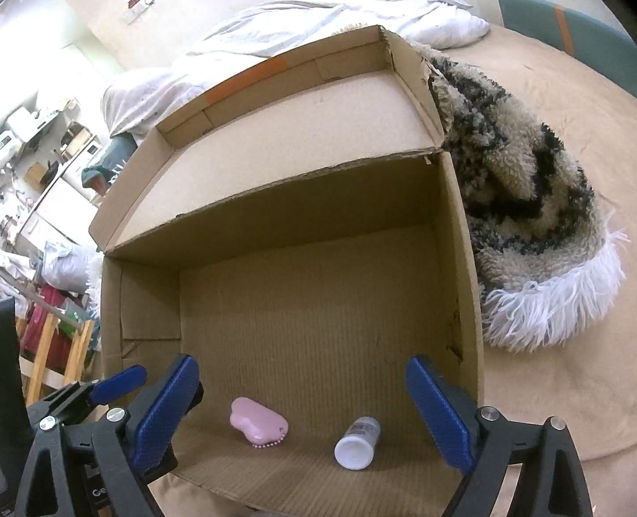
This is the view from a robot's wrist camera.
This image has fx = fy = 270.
Is it more than 30 cm from the camera to the spot at 110,103? Answer yes or no.
yes
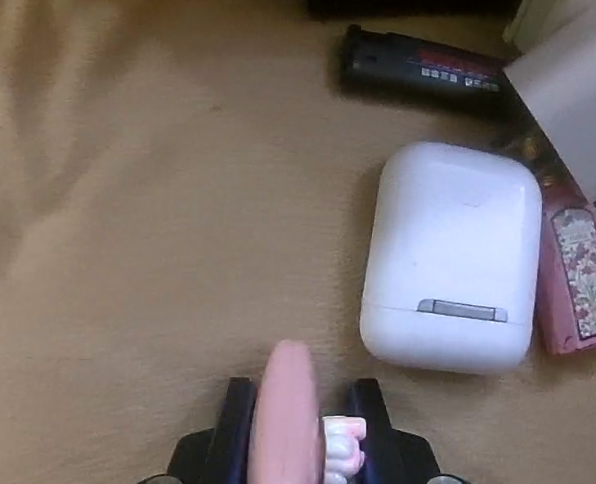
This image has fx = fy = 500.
Is it more than 8 cm from the camera to the spot at 392,34? Answer yes or no.
yes
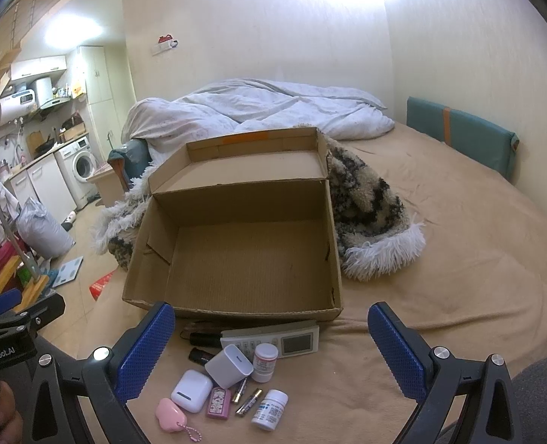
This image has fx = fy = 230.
Is it more than 40 cm from the camera to the spot at 328,323? Answer yes or no.
no
